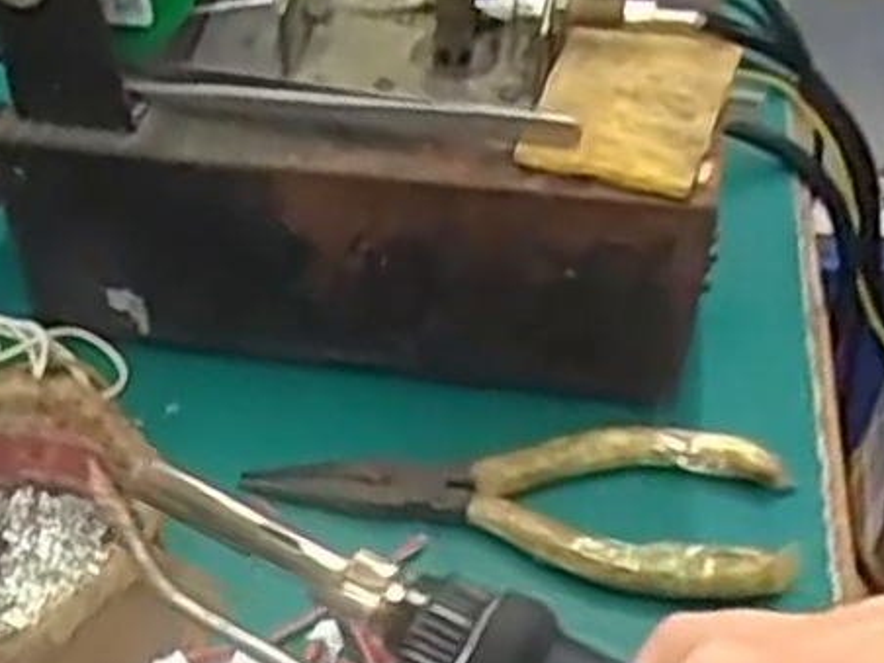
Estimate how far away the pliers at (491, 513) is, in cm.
34.5
